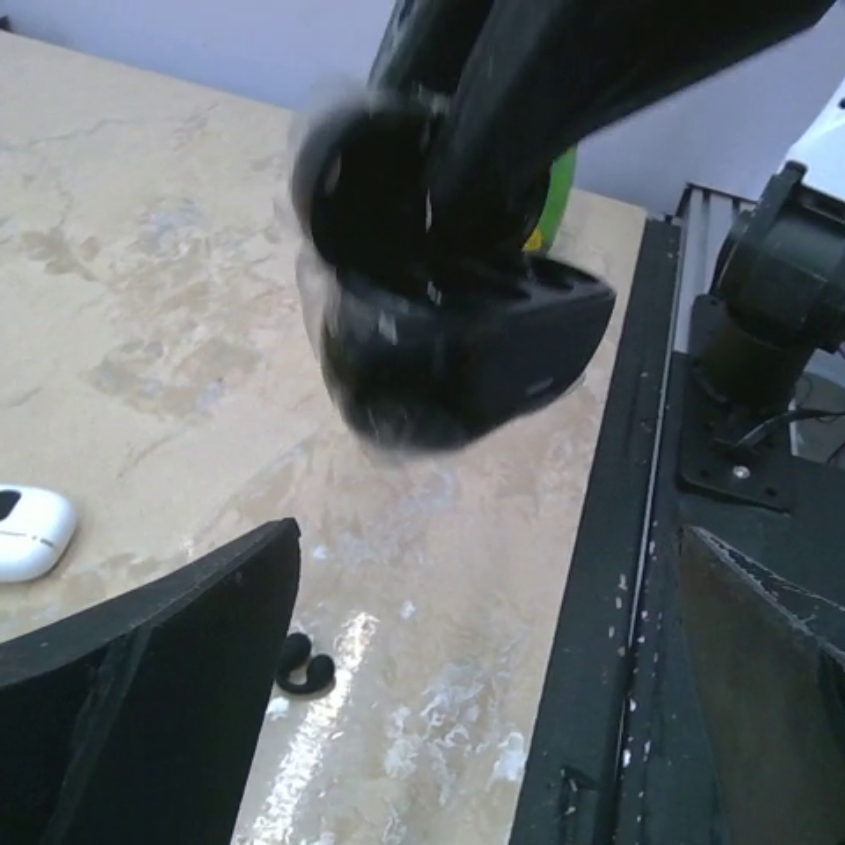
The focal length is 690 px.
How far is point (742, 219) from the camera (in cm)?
37.5
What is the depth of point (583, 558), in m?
0.36
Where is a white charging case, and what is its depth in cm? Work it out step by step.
Location: (11, 532)
Opposite edges: (11, 484), (11, 581)
Apparent span = 581 − 484 = 97 px
Real span ≈ 4.5 cm
Distance from the camera = focal length × real span ÷ apparent span = 690 × 4.5 ÷ 97 = 32.0 cm
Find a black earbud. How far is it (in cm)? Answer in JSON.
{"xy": [301, 655], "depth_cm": 29.7}
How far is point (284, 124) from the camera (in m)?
0.64
